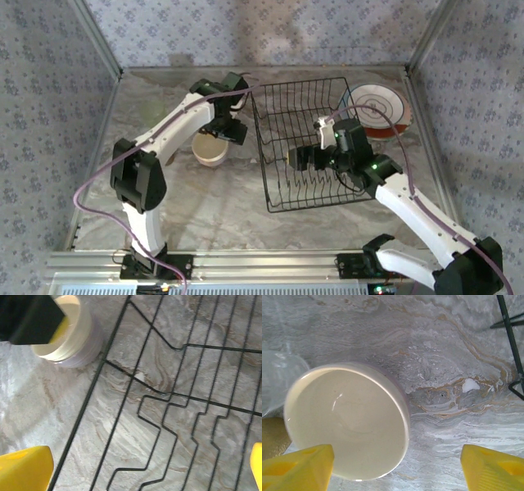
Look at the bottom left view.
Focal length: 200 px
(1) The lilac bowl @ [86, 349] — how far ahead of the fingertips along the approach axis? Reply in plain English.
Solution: The lilac bowl @ [86, 349] lies ahead of the gripper tips, along the gripper axis, by 24.6 centimeters.
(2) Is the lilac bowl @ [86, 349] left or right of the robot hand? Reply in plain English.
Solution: Horizontally, the lilac bowl @ [86, 349] is offset from the gripper to the left.
